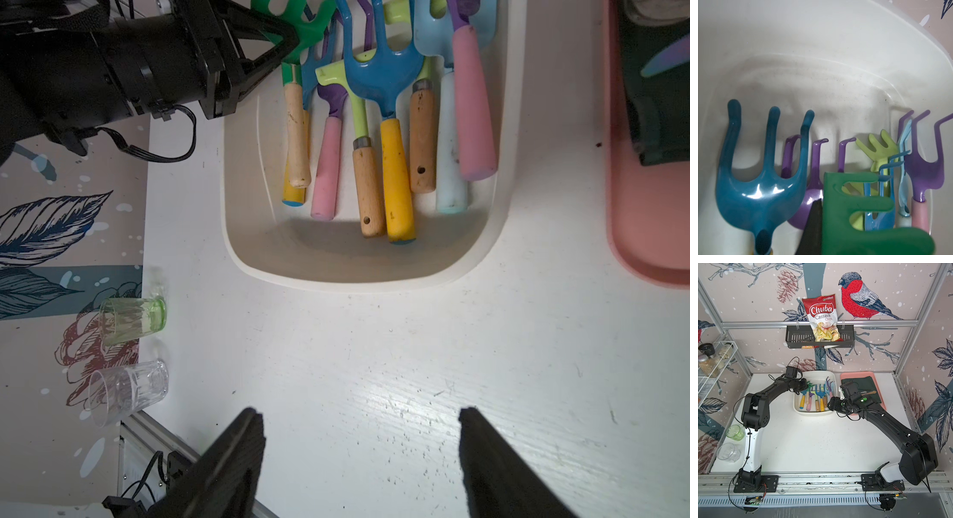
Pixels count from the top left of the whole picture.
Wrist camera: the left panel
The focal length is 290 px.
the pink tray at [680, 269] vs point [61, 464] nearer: the pink tray at [680, 269]
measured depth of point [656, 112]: 161 millimetres
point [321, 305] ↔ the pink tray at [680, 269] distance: 293 millimetres
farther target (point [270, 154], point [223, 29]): point [270, 154]
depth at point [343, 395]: 320 millimetres
